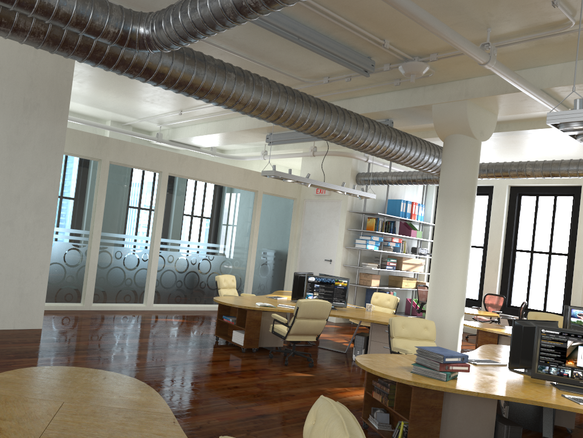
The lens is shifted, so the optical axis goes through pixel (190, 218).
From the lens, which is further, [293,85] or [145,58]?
[293,85]

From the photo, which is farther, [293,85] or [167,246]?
[167,246]

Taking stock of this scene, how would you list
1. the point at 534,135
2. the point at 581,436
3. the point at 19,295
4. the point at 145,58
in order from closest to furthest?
1. the point at 145,58
2. the point at 581,436
3. the point at 19,295
4. the point at 534,135

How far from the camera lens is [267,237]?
519 inches

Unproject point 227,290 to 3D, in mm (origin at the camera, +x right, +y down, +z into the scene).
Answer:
(738, 1420, 10116)

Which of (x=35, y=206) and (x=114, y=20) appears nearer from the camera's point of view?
(x=114, y=20)

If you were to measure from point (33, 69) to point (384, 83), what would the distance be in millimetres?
5392

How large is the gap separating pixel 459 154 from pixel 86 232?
6738 millimetres

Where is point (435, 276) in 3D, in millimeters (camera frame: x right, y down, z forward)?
(3697, 863, 7614)

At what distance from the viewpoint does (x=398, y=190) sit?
13.8 m

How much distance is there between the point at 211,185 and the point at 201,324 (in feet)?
11.4

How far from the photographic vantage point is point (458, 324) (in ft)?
24.4

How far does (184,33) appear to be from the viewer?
4.16 metres

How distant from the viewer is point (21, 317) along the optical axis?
25.5ft

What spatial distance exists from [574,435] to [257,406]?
3.68 m

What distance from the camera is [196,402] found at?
536 centimetres

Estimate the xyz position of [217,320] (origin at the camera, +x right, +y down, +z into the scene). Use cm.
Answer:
(45, 174, 864)

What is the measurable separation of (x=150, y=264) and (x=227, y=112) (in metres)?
3.69

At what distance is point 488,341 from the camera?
865 centimetres

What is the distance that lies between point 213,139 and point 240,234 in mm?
2444

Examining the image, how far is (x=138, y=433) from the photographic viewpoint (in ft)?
8.40

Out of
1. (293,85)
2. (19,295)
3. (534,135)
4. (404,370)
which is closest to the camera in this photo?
(404,370)

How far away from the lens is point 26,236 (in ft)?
25.5
